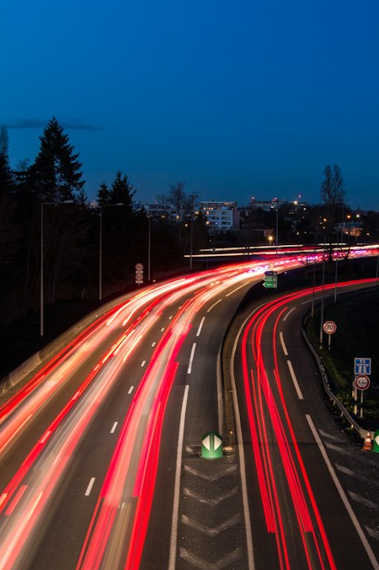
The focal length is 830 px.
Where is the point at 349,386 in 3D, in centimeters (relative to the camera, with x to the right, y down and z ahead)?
(781, 498, 4016)

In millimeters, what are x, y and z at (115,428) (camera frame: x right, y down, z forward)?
(-2784, 5483, 31460)

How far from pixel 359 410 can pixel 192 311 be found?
30000 mm

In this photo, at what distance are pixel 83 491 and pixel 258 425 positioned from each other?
396 inches

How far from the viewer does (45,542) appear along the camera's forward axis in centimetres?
2010

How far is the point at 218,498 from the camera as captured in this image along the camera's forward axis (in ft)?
77.1

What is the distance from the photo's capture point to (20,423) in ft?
107

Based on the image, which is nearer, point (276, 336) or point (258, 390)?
point (258, 390)

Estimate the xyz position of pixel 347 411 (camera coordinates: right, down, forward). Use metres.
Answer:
(6.38, 5.16, 33.30)

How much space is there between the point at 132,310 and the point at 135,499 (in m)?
40.6

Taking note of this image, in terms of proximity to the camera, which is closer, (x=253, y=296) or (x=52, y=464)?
(x=52, y=464)

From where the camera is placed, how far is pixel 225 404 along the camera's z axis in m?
35.2

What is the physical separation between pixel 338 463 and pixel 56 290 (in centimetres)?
5506

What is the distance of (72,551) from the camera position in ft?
63.9

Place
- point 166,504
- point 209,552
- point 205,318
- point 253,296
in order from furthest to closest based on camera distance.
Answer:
point 253,296, point 205,318, point 166,504, point 209,552

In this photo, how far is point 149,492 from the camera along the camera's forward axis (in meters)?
24.1

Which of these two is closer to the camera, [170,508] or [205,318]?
[170,508]

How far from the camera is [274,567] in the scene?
61.0 feet

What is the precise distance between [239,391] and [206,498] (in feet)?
49.3

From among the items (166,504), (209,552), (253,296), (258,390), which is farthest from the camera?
(253,296)

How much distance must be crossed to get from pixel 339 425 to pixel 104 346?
20.0m

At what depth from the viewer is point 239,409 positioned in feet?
114

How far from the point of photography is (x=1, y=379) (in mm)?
39209
